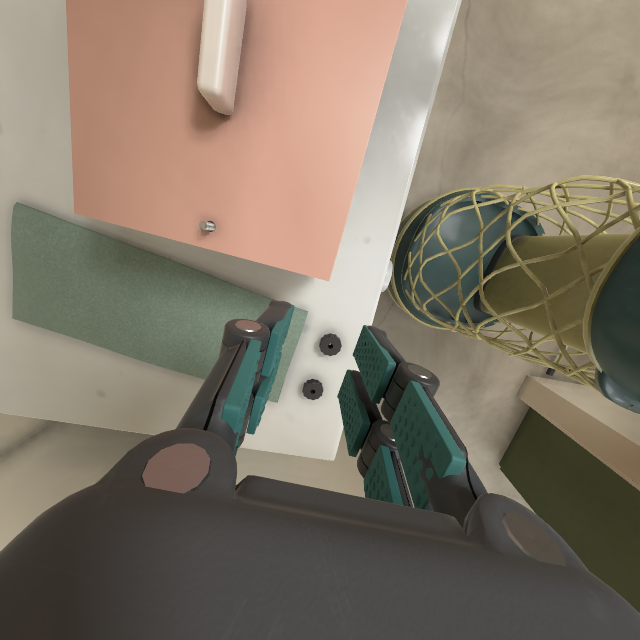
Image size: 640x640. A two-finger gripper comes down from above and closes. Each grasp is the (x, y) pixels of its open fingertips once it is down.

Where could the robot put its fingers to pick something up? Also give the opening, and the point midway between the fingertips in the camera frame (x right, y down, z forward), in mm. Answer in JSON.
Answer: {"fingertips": [[295, 386], [331, 386]], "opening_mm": 50, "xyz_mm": [-9, 93, 335]}

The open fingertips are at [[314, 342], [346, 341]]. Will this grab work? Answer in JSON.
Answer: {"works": true}

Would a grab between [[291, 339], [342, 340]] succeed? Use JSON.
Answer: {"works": false, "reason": "blocked"}

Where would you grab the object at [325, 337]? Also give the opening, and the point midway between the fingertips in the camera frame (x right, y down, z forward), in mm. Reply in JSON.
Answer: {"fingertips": [[312, 344], [348, 339]], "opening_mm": 48, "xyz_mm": [13, 29, 314]}

